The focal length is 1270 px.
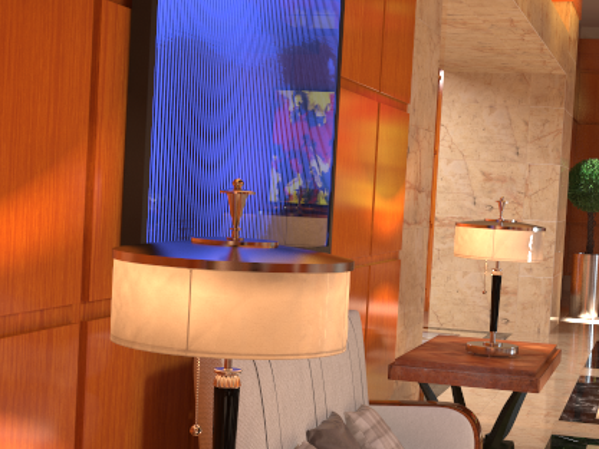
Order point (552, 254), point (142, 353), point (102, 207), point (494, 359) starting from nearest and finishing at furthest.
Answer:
point (102, 207), point (142, 353), point (494, 359), point (552, 254)

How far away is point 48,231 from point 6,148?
0.28m

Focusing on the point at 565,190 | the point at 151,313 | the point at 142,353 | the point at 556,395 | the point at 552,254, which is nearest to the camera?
the point at 151,313

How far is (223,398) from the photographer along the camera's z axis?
241 centimetres

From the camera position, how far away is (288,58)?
452 centimetres

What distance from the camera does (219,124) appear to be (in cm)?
388

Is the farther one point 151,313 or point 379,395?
point 379,395

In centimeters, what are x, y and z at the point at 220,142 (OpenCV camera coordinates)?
(-24, -25, 390)

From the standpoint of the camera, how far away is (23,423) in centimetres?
289

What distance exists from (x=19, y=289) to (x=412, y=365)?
3484 millimetres

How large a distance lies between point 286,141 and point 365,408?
1.02m

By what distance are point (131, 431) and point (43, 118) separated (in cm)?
100

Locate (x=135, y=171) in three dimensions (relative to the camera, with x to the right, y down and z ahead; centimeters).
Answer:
(-43, -14, 333)

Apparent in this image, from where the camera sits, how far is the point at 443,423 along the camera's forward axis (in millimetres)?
4896

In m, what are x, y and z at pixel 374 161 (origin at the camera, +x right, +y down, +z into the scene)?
(0.36, -0.31, 6.19)

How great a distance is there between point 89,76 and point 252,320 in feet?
3.71

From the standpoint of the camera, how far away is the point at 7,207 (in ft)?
9.09

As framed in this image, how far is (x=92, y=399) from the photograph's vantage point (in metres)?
3.24

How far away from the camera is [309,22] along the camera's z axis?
4761mm

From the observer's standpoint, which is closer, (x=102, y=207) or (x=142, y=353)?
(x=102, y=207)

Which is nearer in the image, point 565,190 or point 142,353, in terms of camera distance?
point 142,353

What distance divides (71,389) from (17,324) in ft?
0.98

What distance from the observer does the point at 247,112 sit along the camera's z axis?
4.13 metres
